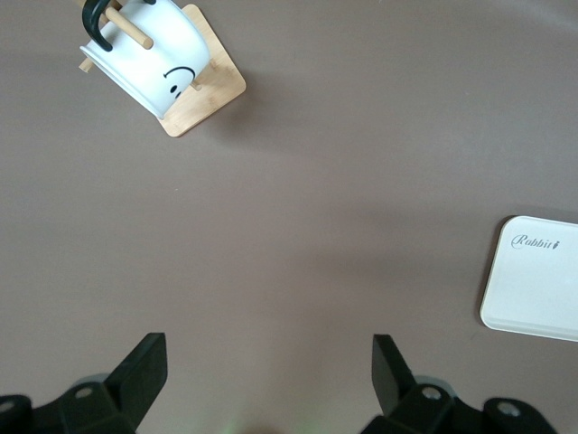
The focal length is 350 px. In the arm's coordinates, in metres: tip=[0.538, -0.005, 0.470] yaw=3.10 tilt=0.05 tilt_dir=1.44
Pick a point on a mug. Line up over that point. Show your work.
Mug: pixel (155, 74)
Going straight down, the gripper lands at: (287, 220)
Error right in the picture ≈ -0.114 m
Error up in the picture ≈ 0.177 m
Picture right, in the arm's axes = (cos(yaw), sin(yaw)) = (cos(3.10), sin(3.10)) = (-0.999, 0.042)
Picture up, in the arm's axes = (-sin(yaw), cos(yaw)) = (-0.042, -0.999)
Move = error right × picture right + error up × picture up = -0.114 × (-0.999, 0.042) + 0.177 × (-0.042, -0.999) = (0.106, -0.182) m
Goal = tip + move = (0.538, -0.005) + (0.106, -0.182) = (0.644, -0.187) m
Distance to move = √(0.106² + (-0.182)²) = 0.211 m
Lined up to begin with (within 0.02 m)? 0.211 ≥ 0.02, so no
